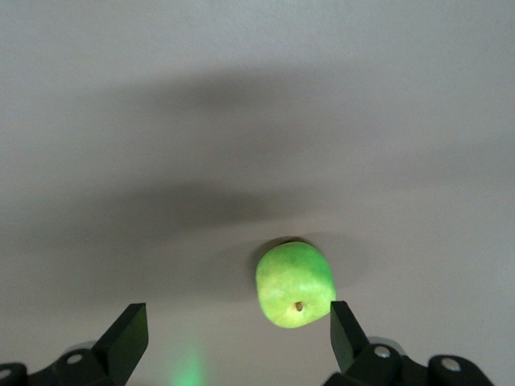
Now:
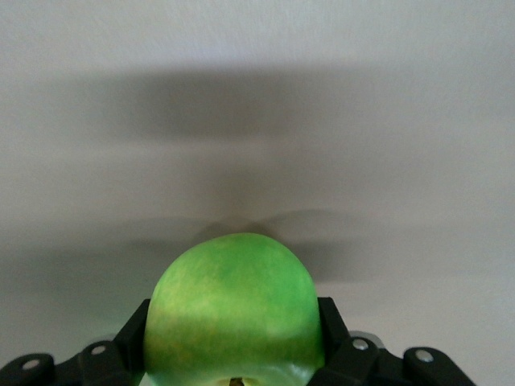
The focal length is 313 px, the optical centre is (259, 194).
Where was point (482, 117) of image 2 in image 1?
[408, 175]
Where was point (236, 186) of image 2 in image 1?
[288, 217]
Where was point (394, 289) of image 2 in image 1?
[377, 264]
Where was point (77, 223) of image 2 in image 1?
[203, 243]
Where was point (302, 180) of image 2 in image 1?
[323, 211]
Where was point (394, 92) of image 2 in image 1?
[364, 168]
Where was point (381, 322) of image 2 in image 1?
[372, 284]
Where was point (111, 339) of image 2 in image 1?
on the gripper
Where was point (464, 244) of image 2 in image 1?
[411, 236]
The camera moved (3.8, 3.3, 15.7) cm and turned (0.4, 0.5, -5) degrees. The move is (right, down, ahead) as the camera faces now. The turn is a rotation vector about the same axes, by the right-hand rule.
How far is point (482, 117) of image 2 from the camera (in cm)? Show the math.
Same point in image 1: (408, 175)
Lens distortion: small
With the camera's turn undone = (408, 175) rotated by (-0.4, -0.5, 5) degrees = (406, 190)
Shift in x = 406 − 482 = -76 px
Pixels from centre = 406 − 259 = 147 px
Depth = (focal length × move right − pixels from centre × move ahead) / shift = (313 × 3.8 − 147 × 15.7) / (-76) = (1189.4 − 2307.9) / (-76) = -1118.5 / (-76) = 14.7 cm
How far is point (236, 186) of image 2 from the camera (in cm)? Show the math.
Same point in image 1: (288, 217)
Lens distortion: small
With the camera's turn undone = (288, 217) rotated by (-0.4, -0.5, 5) degrees = (283, 221)
Shift in x = 283 − 236 = 47 px
Pixels from centre = 283 − 259 = 24 px
Depth = (focal length × move right − pixels from centre × move ahead) / shift = (313 × 3.8 − 24 × 15.7) / 47 = (1189.4 − 376.8) / 47 = 812.6 / 47 = 17.3 cm
